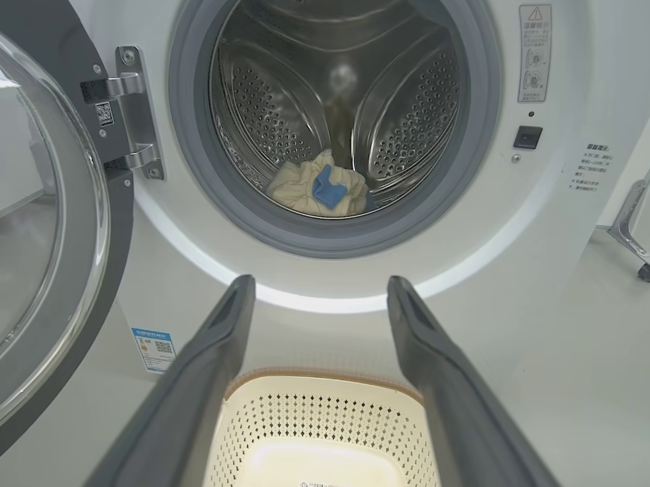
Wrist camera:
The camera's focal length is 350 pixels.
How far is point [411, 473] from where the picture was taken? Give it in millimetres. 476 mm from the camera.
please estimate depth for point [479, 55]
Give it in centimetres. Estimated at 29.7 cm.
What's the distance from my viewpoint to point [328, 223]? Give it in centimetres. Close to 47.4 cm.
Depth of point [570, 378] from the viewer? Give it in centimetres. Maybe 66.6 cm.
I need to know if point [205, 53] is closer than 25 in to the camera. Yes.
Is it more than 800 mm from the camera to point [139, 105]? No.
